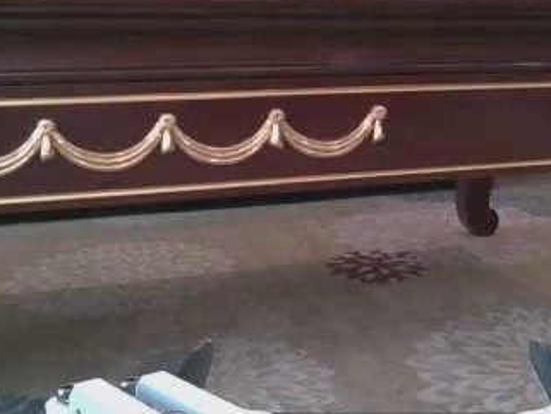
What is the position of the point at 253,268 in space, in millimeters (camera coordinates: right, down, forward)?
(-43, 126, 1390)

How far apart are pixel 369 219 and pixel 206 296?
616 millimetres

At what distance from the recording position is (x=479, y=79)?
0.710 m

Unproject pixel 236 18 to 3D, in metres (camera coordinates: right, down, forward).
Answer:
(-0.036, -0.175, 0.626)

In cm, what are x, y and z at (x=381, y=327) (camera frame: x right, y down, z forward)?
(17.3, 19.5, 108.1)

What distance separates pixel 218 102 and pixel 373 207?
4.029 ft

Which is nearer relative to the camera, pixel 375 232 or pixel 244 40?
pixel 244 40

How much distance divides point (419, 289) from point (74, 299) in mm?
630

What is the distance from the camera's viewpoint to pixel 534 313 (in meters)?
1.097

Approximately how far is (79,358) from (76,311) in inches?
7.46

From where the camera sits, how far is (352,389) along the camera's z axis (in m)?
0.893

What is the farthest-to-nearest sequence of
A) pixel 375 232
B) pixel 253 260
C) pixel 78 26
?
pixel 375 232 > pixel 253 260 > pixel 78 26

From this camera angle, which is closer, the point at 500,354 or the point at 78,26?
the point at 78,26

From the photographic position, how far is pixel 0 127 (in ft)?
2.058

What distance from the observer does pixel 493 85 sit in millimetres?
716

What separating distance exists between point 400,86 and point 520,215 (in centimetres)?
114.9

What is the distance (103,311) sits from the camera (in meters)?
1.195

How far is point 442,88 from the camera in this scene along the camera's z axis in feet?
2.310

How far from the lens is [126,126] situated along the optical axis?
2.132 ft

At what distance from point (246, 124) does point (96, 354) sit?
527 millimetres

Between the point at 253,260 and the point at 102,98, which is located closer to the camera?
the point at 102,98

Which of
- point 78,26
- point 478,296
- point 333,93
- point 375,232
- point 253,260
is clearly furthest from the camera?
point 375,232

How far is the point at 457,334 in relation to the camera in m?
1.037
